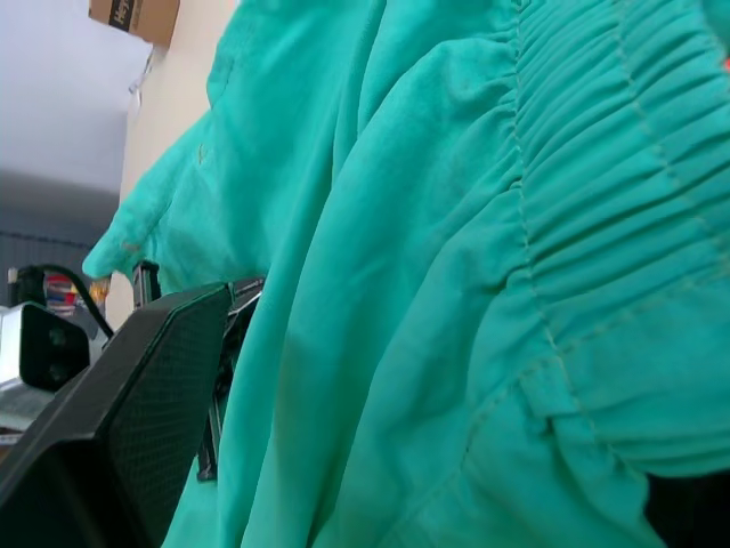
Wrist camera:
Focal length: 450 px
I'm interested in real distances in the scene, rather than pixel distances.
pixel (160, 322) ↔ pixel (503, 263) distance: 5.6 centimetres
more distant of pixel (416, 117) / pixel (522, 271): pixel (416, 117)
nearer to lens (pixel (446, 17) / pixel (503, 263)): pixel (503, 263)
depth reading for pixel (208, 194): 18.3 centimetres
